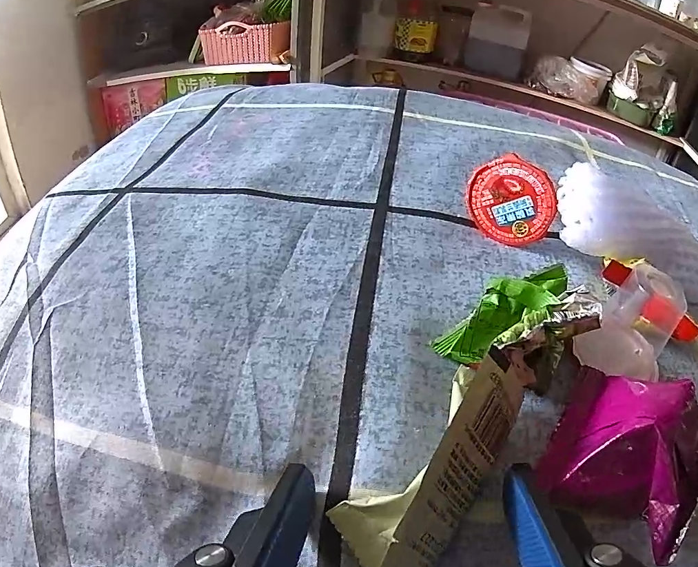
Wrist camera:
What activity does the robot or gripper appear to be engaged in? Clearing up litter
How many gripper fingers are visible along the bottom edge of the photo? Two
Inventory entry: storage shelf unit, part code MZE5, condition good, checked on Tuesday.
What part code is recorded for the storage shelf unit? MZE5
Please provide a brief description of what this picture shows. Several empty-looking wrappers, a round red lid, a clear plastic cup and a fluffy white item lie on a grey cloth with black lines, with cluttered shelves behind.
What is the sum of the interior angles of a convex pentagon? The interior angles of a convex pentagon sum to 540 degrees.
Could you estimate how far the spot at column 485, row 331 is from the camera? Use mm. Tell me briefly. It's about 152 millimeters away.
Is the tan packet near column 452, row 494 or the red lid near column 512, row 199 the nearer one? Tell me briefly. The closer one is the tan packet.
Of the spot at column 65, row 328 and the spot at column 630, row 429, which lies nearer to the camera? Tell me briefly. The spot at column 630, row 429 is in front.
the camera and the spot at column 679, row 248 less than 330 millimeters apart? Yes
